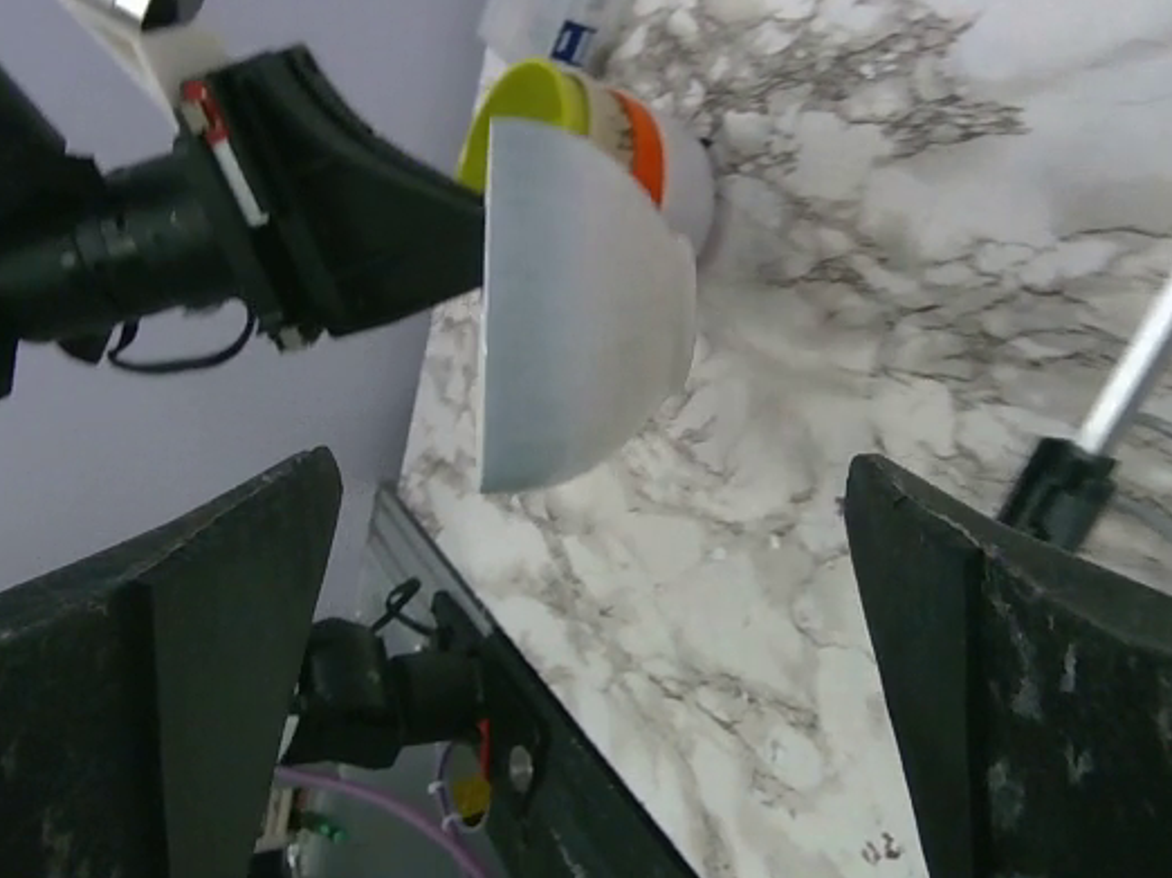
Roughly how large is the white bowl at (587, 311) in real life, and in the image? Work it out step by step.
True span ≈ 9.7 cm
Edges: (583, 471), (594, 146)
Span in pixels = √((594 - 583)² + (471 - 146)²) = 325 px
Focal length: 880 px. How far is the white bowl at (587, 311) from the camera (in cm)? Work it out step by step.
Depth = focal length × true span / span in pixels = 880 × 9.7 / 325 = 26.3 cm
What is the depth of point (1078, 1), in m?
0.318
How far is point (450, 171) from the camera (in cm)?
82.4
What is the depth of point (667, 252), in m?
0.273
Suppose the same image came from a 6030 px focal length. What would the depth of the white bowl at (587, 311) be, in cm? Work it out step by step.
Depth = focal length × true span / span in pixels = 6030 × 9.7 / 325 = 180.0 cm
